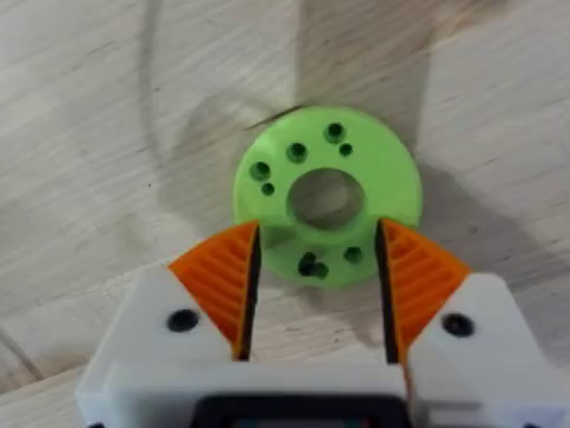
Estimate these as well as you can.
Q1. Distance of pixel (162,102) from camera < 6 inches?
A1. Nope.

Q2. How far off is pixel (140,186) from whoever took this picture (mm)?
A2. Roughly 229 millimetres from the viewpoint.

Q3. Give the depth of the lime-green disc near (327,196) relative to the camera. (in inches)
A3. Approximately 8.6 inches.

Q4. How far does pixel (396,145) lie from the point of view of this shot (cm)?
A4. Its depth is about 18.6 centimetres.

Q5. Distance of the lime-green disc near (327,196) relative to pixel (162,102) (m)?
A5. The distance is about 0.092 metres.

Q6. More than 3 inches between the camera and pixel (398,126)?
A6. Yep.

